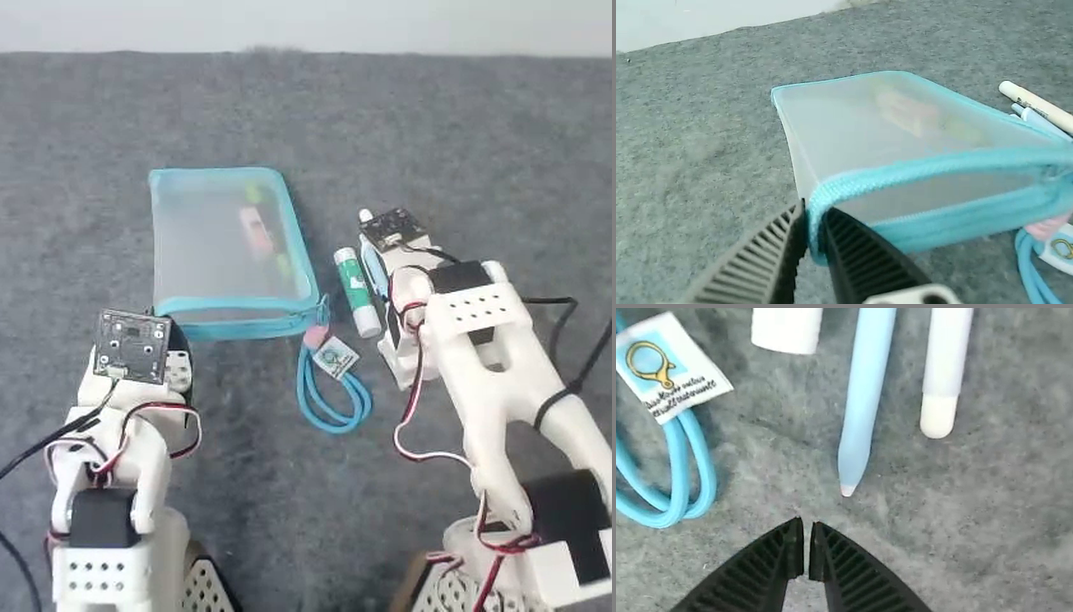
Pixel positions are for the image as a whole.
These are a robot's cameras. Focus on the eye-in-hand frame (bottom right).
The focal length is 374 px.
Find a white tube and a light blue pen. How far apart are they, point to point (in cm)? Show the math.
White tube: pixel (786, 311), depth ~ 10.5 cm
Light blue pen: pixel (869, 380), depth ~ 12.1 cm
Offset in the image plane ~ 2.9 cm
Depth offset = 12.1 - 10.5 = 1.6 cm
Distance = sqrt(offset in the image plane**2 + depth offset**2) = sqrt(2.9**2 + 1.6**2) = 3.3 cm
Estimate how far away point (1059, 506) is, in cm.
14.9
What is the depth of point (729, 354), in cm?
12.6
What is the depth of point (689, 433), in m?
0.134
